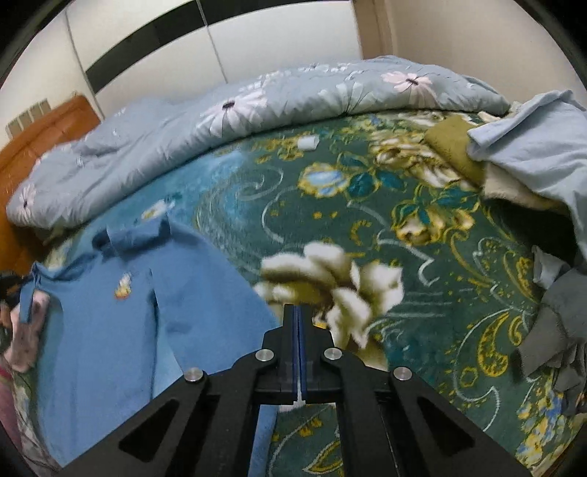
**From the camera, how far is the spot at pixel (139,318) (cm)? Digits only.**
22.6

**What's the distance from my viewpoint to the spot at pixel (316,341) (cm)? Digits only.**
8.8

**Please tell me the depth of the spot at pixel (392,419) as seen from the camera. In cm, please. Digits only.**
5.1

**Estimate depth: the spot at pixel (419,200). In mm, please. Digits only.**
233

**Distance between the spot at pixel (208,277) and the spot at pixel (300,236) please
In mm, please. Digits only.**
109

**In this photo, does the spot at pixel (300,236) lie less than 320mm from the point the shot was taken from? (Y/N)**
Y

